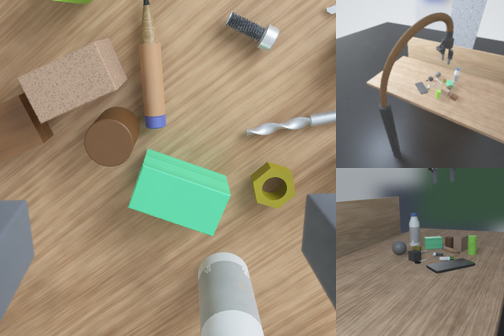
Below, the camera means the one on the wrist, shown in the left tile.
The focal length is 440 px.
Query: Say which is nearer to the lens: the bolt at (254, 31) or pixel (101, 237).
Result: That's the bolt at (254, 31).
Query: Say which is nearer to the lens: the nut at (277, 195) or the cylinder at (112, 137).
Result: That's the cylinder.
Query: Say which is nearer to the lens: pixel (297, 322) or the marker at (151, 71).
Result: That's the marker at (151, 71).
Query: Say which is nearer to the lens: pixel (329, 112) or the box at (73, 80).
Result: That's the box at (73, 80).
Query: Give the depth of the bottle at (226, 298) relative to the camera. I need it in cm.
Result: Its depth is about 34.1 cm.
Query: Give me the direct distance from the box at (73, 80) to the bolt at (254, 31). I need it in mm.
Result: Around 138 mm.
